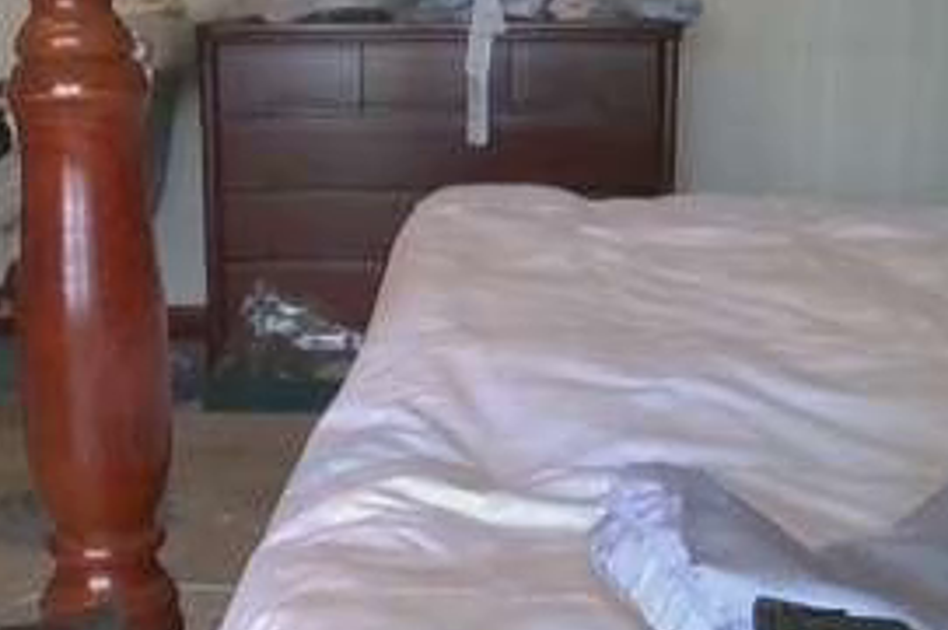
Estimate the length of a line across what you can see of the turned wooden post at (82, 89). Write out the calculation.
Physical size ≈ 8.0 cm
Edge pixels: (13, 94), (145, 85)
Apparent size = √((145 - 13)² + (94 - 85)²) = 132 px
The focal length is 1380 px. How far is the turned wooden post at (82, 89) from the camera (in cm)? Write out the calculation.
Depth = focal length × physical size / apparent size = 1380 × 8.0 / 132 = 83.6 cm
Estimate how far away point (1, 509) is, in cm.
256.2
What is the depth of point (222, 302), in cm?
350.0
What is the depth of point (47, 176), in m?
0.843
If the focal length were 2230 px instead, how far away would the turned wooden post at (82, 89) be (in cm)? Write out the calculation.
Depth = focal length × physical size / apparent size = 2230 × 8.0 / 132 = 135.2 cm
